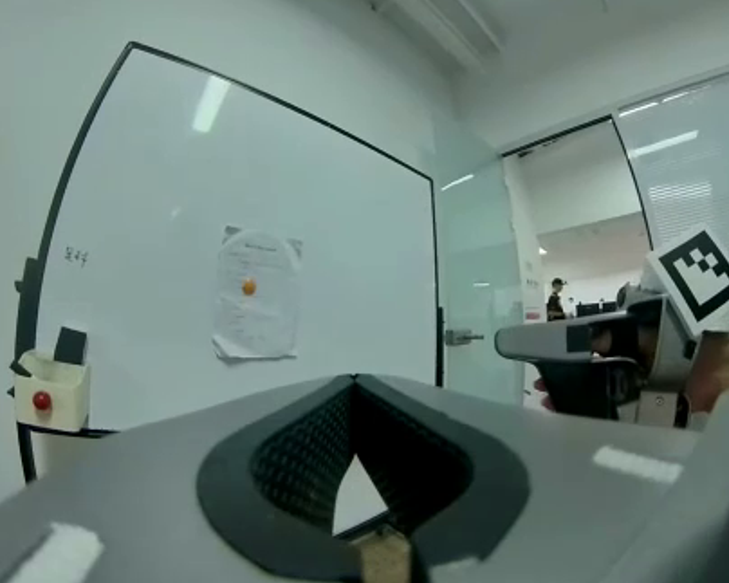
Prompt: distance from camera to the surface at (547, 358)?
Response: 18.4 cm.

Prompt: How far is the surface at (132, 201) from where the picture was taken?
Response: 43.8 cm.

Prompt: What's the camera depth reading for the surface at (224, 145)?
Response: 56.5 cm.

Prompt: Can you tell how far the surface at (432, 181) is from the camera?
Response: 115.9 cm.

Prompt: Of the surface at (466, 199) and the surface at (450, 287), which sits deeper in the scene?
Response: The surface at (466, 199).

